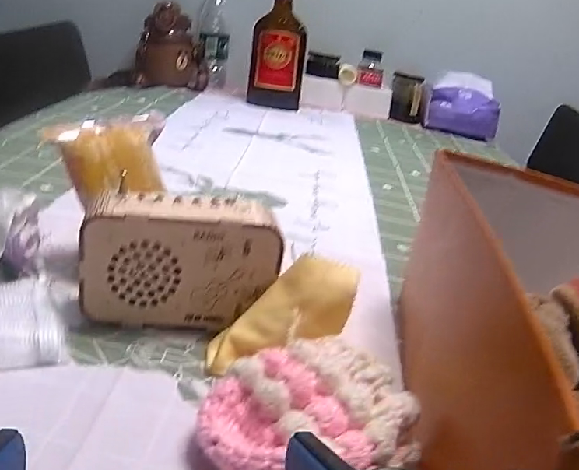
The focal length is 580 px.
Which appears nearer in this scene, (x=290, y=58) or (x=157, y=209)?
(x=157, y=209)

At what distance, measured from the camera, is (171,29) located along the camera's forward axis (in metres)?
1.09

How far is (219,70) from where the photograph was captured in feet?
3.82

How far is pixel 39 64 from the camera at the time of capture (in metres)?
0.89

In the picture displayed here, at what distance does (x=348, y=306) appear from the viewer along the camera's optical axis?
1.070 feet

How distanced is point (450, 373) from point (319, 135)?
27.21 inches

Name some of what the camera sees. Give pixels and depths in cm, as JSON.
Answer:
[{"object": "orange box", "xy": [478, 323], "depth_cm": 22.5}]

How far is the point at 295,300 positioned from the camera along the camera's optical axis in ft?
1.07

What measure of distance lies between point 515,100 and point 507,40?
0.423 feet

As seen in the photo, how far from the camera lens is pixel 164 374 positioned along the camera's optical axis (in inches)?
11.87

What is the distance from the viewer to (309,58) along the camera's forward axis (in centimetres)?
113.0

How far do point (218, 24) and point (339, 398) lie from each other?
104.1 centimetres

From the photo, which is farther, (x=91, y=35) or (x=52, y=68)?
(x=91, y=35)

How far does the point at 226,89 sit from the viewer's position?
118.2cm

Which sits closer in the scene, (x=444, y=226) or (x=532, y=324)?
(x=532, y=324)

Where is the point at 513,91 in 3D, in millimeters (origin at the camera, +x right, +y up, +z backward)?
(493, 313, -1177)

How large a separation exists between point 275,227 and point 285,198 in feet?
0.90

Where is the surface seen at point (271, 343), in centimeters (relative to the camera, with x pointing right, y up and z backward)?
(-1.0, -6.0, -32.0)
